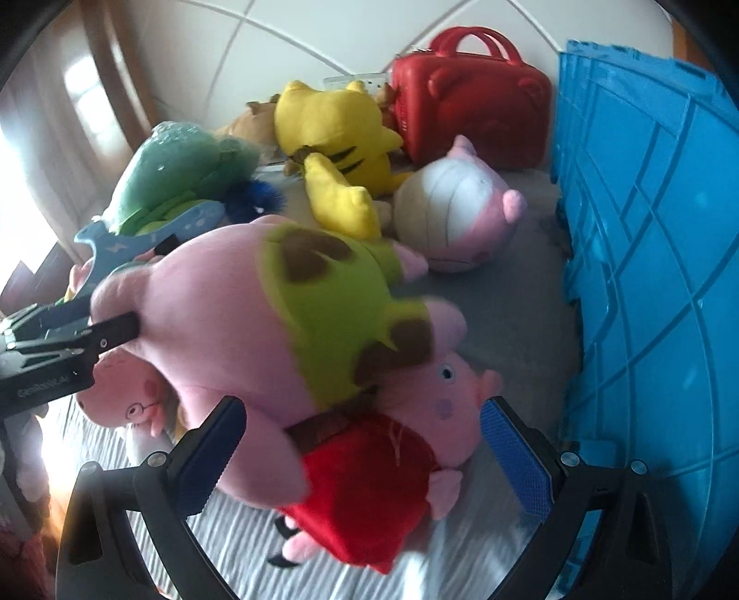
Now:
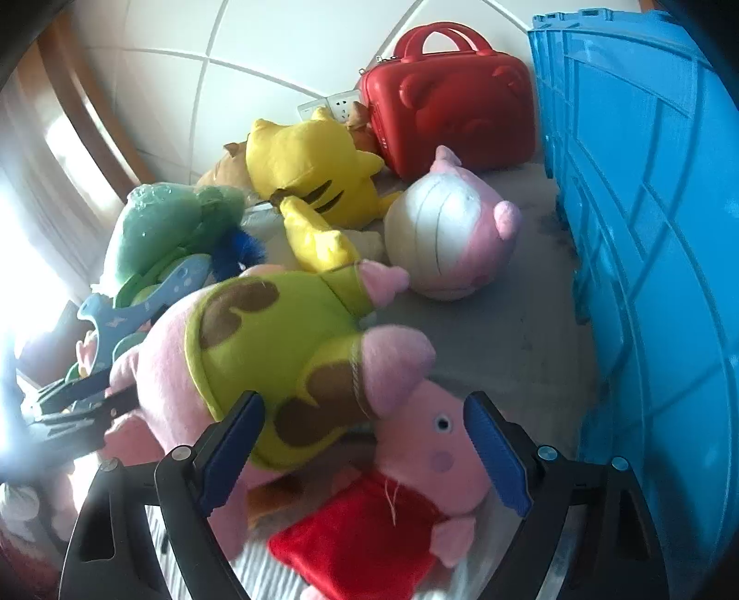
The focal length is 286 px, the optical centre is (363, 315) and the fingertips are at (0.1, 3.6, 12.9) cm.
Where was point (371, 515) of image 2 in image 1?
[374, 457]
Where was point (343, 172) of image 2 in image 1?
[367, 142]
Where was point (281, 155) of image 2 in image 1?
[313, 115]
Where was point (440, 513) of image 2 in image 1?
[436, 461]
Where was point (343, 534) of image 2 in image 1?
[345, 475]
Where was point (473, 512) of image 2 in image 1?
[462, 465]
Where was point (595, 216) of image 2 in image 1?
[592, 212]
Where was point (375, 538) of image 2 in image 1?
[378, 478]
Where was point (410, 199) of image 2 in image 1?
[425, 177]
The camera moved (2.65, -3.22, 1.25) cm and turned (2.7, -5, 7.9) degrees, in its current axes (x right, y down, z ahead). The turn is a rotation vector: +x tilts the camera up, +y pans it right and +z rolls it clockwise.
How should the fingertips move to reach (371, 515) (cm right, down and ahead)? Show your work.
In image 1: (374, 457)
Lens distortion: too large to triangulate
Depth ≈ 14.4 cm
Right of the camera ≈ 0.5 cm
Down from the camera ≈ 12.3 cm
From the fingertips = (right, down, depth) - fingertips = (0.5, 12.3, 14.4) - (0.1, 3.6, 12.9) = (0.4, 8.7, 1.5) cm
Is that point where the fingertips would close? no
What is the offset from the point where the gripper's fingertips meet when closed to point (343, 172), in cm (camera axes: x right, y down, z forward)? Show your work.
In image 1: (367, 142)
Lens distortion: large, but it mostly cancels out here
Corrected for the turn = (367, 142) rotated by (-2.7, 5, -7.9) degrees = (369, 159)
Parallax in x = 369 - 343 = 26 px
Pixels from centre = 369 - 363 = 6 px
Depth = (focal length * move right - pixels from centre * move ahead) / parallax = (286 * 2.65 - 6 * 1.25) / 26 = (757.9 - 7.5) / 26 = 750.4 / 26 = 28.9 cm
Right of the camera ≈ -2.3 cm
Down from the camera ≈ -16.0 cm
From the fingertips = (right, down, depth) - fingertips = (-2.3, -16.0, 28.9) - (0.1, 3.6, 12.9) = (-2.4, -19.6, 16.0) cm
Is that point where the fingertips would close? no
